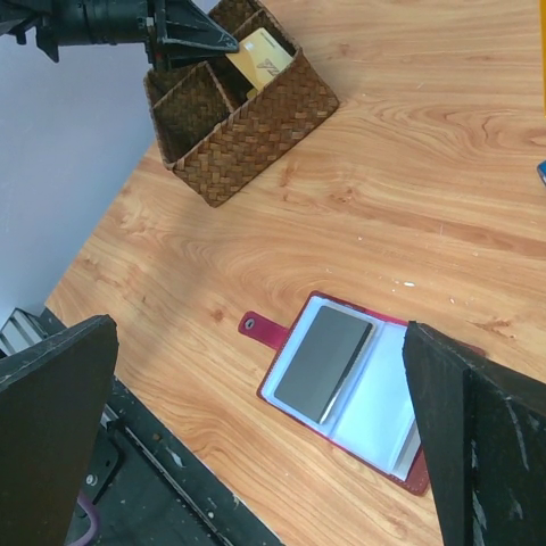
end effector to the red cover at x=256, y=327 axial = 0.163 meters
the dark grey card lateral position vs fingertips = right: 0.047 meters
